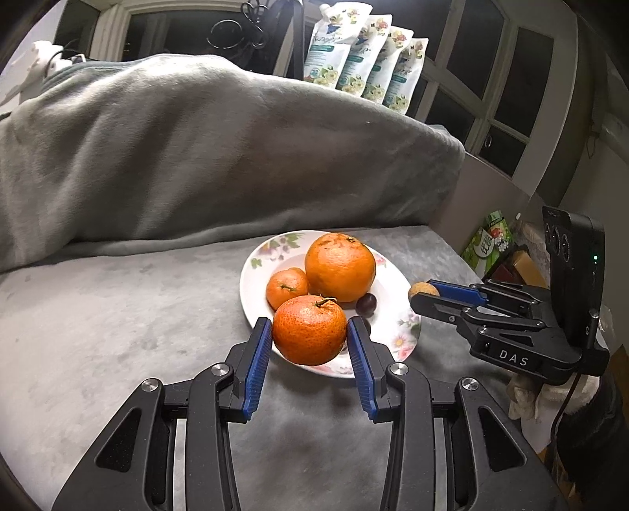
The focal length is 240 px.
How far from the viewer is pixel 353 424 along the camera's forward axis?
15.5cm

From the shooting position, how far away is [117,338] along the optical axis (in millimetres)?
152

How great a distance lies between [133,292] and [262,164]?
190 millimetres

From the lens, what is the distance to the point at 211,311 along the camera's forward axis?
20.5 cm

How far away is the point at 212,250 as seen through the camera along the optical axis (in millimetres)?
262

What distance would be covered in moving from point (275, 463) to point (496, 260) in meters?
0.789

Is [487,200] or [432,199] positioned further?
[487,200]

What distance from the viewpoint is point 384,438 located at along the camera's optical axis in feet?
0.482

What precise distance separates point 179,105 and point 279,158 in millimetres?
124

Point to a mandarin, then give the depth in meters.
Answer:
(309,329), 0.109 meters

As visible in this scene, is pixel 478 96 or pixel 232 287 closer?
pixel 232 287

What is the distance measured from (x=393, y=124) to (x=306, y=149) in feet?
0.442

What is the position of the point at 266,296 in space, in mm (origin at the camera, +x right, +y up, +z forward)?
(-38, -31, 209)

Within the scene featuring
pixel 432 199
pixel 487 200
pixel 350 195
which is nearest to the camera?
pixel 350 195

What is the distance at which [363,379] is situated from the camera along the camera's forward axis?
0.258 ft

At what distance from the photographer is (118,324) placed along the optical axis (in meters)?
0.161

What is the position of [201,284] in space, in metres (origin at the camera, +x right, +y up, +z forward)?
(-0.108, -0.024, 0.224)

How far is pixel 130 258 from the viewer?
219 millimetres
